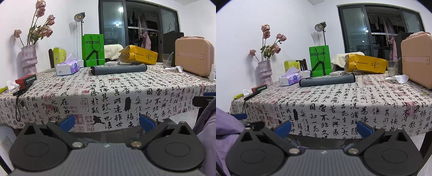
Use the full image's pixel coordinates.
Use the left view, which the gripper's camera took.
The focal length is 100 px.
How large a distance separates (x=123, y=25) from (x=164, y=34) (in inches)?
63.71

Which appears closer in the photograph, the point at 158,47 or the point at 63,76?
the point at 63,76

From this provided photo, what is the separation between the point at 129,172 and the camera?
0.119ft

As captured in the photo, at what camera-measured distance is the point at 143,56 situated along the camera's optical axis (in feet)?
2.427

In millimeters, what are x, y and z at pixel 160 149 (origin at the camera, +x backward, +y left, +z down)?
(-48, -33, 37)

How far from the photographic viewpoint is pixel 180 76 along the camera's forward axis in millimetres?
405

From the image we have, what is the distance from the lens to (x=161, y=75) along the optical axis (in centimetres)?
42.2

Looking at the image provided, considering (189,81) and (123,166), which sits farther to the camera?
(189,81)

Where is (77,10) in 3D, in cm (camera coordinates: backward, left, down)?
(-167.6, 68.2, -179.5)

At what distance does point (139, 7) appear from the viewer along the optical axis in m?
2.423

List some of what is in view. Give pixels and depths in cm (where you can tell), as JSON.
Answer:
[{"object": "small white box", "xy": [112, 63]}, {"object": "vase", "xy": [29, 59], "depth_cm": 51.3}, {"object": "calligraphy tablecloth", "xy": [108, 86], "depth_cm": 30.1}, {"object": "glass", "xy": [167, 60]}, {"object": "green paper bag", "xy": [93, 50], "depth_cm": 75.5}, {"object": "grey towel", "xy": [119, 69], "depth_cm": 47.5}]

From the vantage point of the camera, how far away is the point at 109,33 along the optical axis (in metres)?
2.143

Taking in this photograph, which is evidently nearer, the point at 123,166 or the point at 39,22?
the point at 123,166

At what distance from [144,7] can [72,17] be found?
2.361 meters

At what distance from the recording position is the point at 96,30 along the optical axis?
6.412 feet

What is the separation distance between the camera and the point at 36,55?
0.575m

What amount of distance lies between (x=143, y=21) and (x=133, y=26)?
45.5cm

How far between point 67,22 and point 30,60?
1.433 meters
